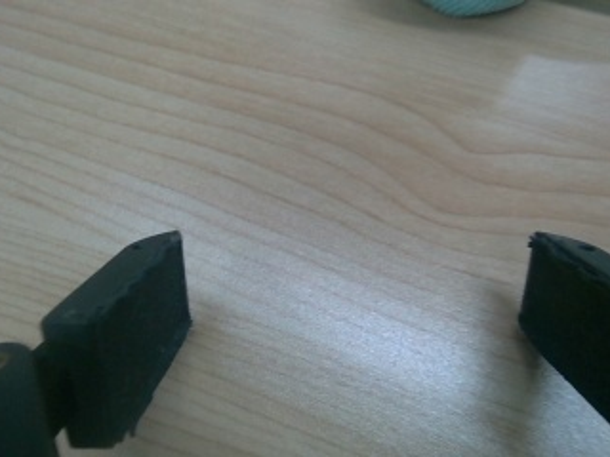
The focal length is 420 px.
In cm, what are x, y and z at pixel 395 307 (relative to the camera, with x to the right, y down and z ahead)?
(2.3, 2.0, 10.4)

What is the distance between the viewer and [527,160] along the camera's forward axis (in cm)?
12.4

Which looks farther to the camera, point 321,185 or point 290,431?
point 321,185

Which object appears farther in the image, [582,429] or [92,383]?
[582,429]

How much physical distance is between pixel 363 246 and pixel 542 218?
5.1 cm

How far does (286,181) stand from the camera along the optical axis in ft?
0.410

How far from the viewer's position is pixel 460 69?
14.5cm

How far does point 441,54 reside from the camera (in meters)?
0.150

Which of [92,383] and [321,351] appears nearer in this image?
[92,383]

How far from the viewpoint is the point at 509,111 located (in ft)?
0.441

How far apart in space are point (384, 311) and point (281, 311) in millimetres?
26

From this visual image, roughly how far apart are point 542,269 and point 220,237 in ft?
0.262

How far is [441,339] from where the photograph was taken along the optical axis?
9.9 cm

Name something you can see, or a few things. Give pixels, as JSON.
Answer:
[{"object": "green cloth", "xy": [471, 6]}]

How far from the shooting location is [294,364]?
0.324 ft

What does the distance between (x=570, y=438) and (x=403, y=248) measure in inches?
2.22

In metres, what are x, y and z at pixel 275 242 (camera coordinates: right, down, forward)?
(-0.008, 0.004, 0.115)

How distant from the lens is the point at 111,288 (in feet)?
0.222
